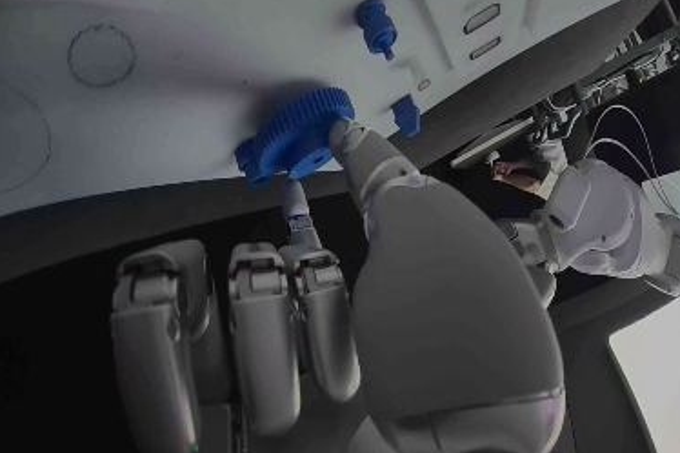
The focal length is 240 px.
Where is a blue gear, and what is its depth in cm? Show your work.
Location: (295, 139)
Endpoints: (245, 174), (349, 104)
Size in pixels = sqrt((349 - 245)**2 + (174 - 104)**2) = 125 px
Physical size ~ 6.9 cm
Distance from the camera = focal length * physical size / size in pixels = 240 * 6.9 / 125 = 13.2 cm
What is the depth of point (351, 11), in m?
0.084
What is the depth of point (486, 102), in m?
0.296
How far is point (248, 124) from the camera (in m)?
0.119
